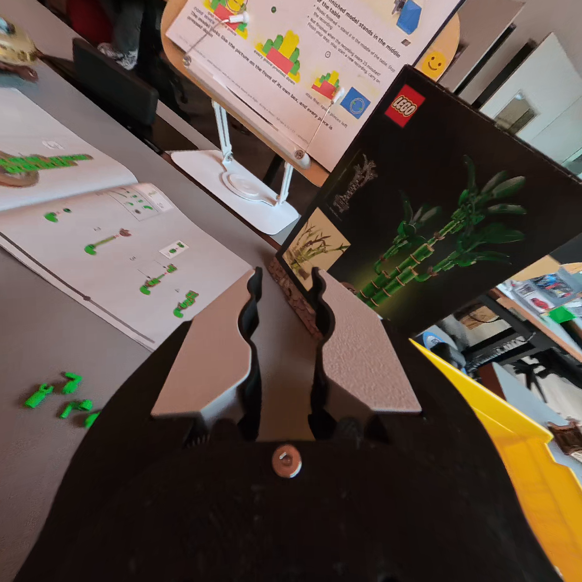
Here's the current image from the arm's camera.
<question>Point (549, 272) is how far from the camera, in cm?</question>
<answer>136.6 centimeters.</answer>
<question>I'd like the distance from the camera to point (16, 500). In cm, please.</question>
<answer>12.8 centimeters.</answer>
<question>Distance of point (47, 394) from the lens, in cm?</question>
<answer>15.6 centimeters.</answer>
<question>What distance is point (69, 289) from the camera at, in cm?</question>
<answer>20.4 centimeters.</answer>
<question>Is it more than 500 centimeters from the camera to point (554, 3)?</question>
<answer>No.</answer>
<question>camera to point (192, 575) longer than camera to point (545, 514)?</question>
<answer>No.</answer>
